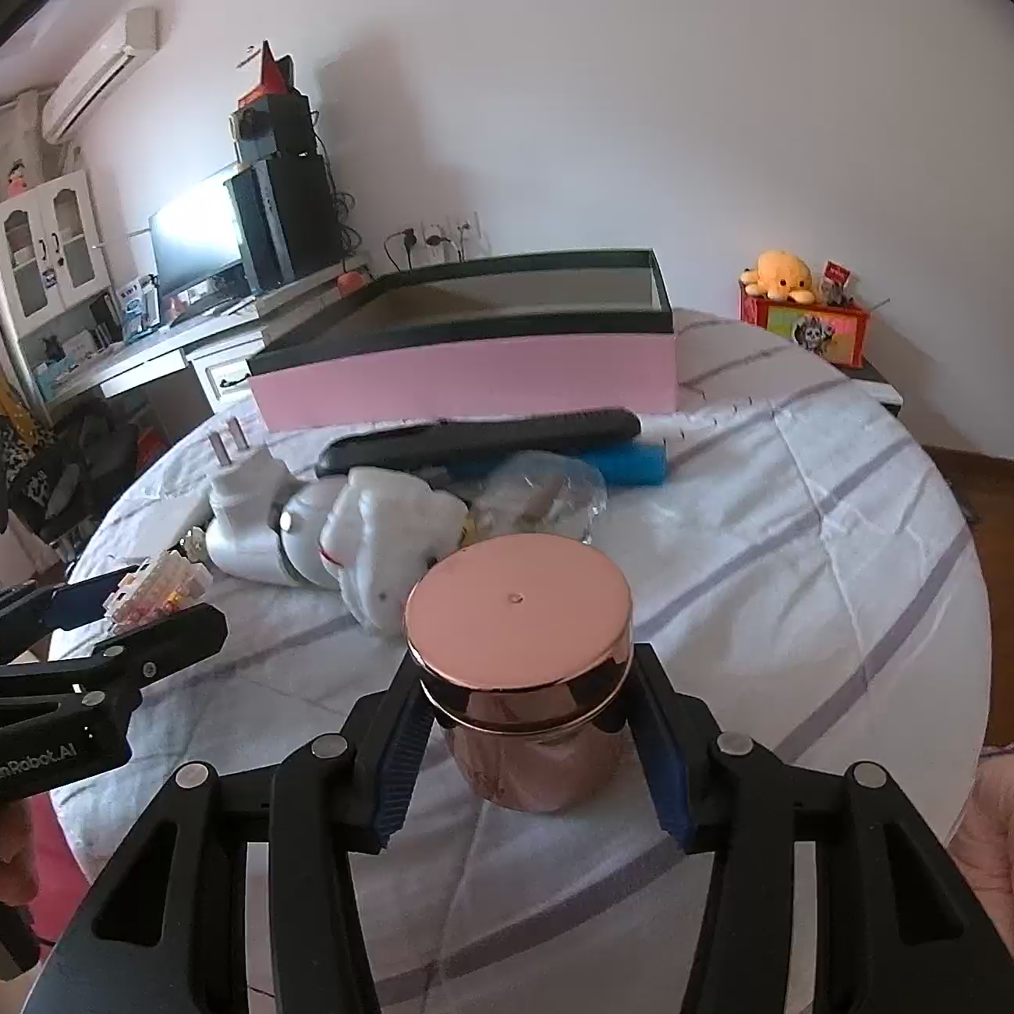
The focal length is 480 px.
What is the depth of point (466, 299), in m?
0.442
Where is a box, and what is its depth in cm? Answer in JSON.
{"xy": [530, 332], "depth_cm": 23.6}
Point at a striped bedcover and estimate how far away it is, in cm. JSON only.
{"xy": [803, 568], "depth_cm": 15.2}
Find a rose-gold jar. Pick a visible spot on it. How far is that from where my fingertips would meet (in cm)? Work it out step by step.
Where the fingertips would meet: pixel (531, 667), depth ≈ 12.9 cm
Rose-gold jar: pixel (522, 625), depth ≈ 8.9 cm
Ahead = object depth − fingertip depth = 8.9 − 12.9 = -4.0 cm
Right of the fingertips ≈ -0.2 cm
Down from the fingertips ≈ -2.0 cm
Total distance = √(ahead² + right² + down²) = √((-4.0)² + (-0.2)² + (-2.0)²) = 4.5 cm
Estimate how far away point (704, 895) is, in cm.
8.2
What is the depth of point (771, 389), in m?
0.258
